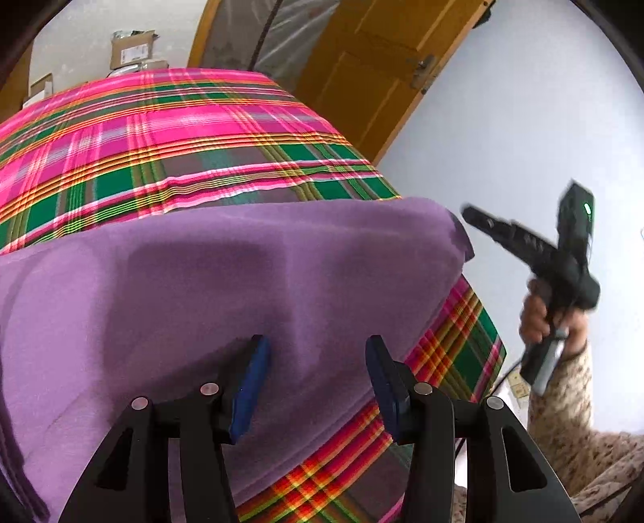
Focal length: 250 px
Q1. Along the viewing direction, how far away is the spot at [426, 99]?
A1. 85.2 cm

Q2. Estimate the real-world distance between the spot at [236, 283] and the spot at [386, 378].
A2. 9.2 cm

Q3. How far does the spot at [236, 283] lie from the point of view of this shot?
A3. 13.1 cm

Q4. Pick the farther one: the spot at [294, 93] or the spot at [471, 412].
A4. the spot at [294, 93]

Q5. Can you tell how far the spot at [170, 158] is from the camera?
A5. 18.3 cm

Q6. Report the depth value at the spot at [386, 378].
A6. 8.4 cm

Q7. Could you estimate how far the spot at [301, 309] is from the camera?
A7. 14.4 cm

